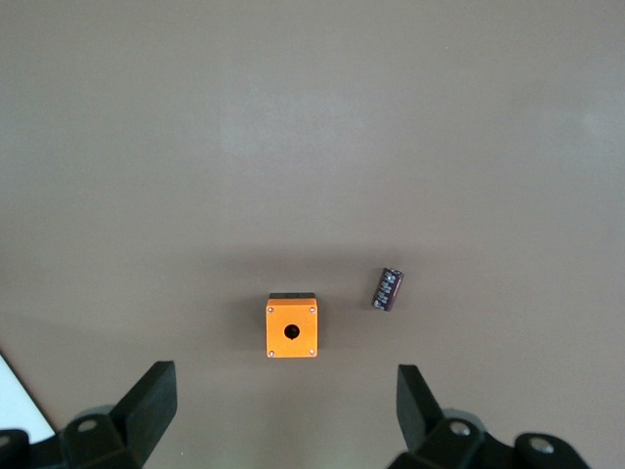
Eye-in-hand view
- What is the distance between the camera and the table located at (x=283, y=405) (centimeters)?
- 61.1 centimeters
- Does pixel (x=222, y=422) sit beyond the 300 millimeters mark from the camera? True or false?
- true
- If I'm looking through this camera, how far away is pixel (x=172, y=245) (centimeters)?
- 56.7 centimeters
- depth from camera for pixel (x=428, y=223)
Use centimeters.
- 57.7 centimeters
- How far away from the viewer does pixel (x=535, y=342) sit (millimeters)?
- 612 millimeters
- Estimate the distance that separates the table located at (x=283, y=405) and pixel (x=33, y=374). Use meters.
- 0.396 meters
